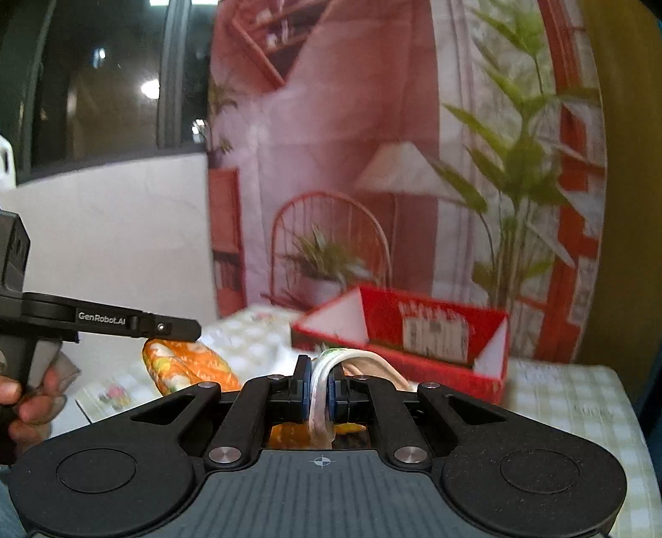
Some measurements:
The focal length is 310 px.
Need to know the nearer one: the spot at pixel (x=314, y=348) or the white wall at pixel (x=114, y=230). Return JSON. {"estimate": "spot at pixel (x=314, y=348)"}
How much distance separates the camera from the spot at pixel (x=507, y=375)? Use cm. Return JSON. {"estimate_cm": 51.3}
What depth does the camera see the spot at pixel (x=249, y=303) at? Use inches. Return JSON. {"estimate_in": 43.6}
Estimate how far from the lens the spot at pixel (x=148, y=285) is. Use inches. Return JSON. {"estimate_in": 45.6}
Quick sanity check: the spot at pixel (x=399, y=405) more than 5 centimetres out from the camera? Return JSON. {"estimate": true}
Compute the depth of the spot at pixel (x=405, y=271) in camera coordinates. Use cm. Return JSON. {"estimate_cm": 76.3}
